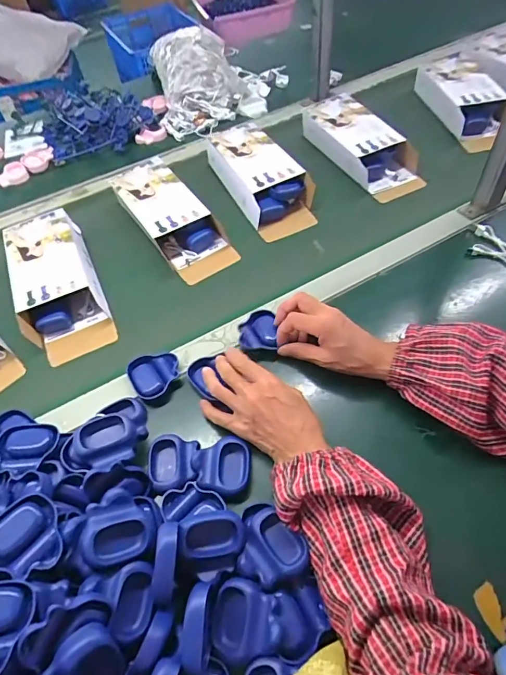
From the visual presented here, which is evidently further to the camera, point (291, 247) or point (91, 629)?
point (291, 247)

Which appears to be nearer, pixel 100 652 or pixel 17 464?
pixel 100 652

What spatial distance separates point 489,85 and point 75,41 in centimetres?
229.5

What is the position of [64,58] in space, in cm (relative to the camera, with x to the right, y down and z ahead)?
(-98.2, -145.5, 214.8)

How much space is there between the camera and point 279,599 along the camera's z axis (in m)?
0.362

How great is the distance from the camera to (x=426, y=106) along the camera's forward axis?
77.2 centimetres

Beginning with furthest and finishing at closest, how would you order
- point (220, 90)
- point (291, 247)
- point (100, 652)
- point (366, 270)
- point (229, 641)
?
point (220, 90) > point (291, 247) > point (366, 270) > point (229, 641) > point (100, 652)

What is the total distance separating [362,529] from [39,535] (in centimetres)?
28.1

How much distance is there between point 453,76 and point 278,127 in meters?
0.316

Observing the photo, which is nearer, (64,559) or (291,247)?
(64,559)

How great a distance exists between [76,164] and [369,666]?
0.890 meters

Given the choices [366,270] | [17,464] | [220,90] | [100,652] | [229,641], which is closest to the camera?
[100,652]

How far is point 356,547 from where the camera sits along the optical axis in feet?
1.136

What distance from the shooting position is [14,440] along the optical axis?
0.445 metres

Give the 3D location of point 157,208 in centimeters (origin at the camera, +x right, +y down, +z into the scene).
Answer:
(-14.6, -19.9, 63.2)

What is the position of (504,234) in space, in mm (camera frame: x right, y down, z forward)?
(352, -145, 576)

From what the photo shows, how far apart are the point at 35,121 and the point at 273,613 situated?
42.29 inches

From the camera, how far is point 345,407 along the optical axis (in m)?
0.478

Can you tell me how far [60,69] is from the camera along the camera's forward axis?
2.161m

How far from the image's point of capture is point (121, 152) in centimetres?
80.4

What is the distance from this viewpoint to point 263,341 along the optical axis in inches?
20.68

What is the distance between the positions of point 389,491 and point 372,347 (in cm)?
15.7

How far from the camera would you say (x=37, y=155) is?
2.748 ft
